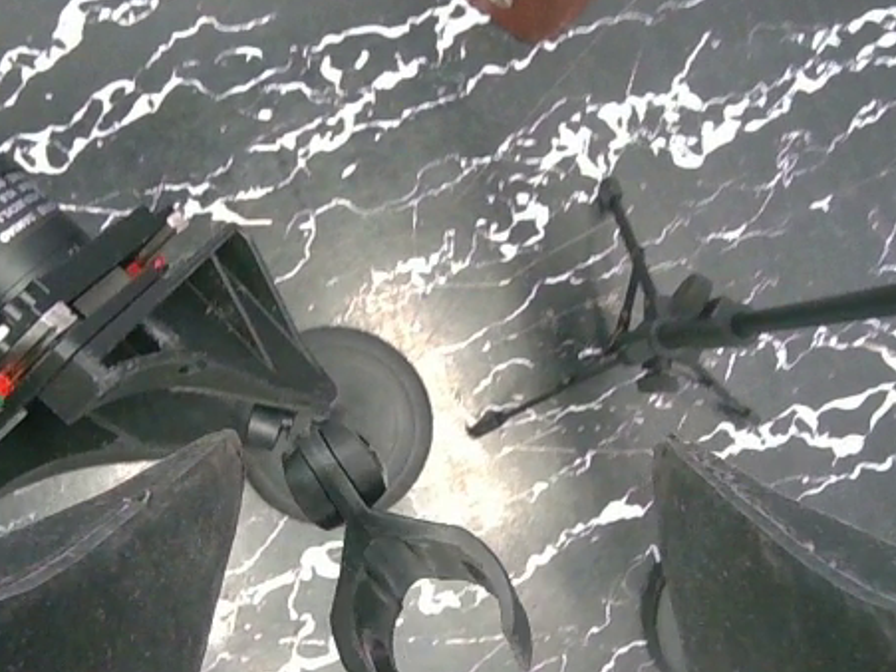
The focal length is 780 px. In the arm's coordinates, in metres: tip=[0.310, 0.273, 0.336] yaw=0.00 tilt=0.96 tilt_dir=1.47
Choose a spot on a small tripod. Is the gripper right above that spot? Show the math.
Small tripod: pixel (650, 331)
Going straight down, the gripper lands at: (372, 427)
Error right in the picture ≈ 0.138 m
Error up in the picture ≈ 0.051 m
Picture right, in the arm's axes = (cos(yaw), sin(yaw)) = (cos(0.00), sin(0.00)) = (1.000, 0.000)
Picture up, in the arm's axes = (-sin(yaw), cos(yaw)) = (0.000, 1.000)
Move = error right × picture right + error up × picture up = 0.138 × (1.000, 0.000) + 0.051 × (0.000, 1.000) = (0.138, 0.051) m
Target = tip + move = (0.310, 0.273) + (0.138, 0.051) = (0.448, 0.324) m
Distance to move = √(0.138² + 0.051²) = 0.147 m
Lined up (within 0.02 m)? 0.147 ≥ 0.02, so no
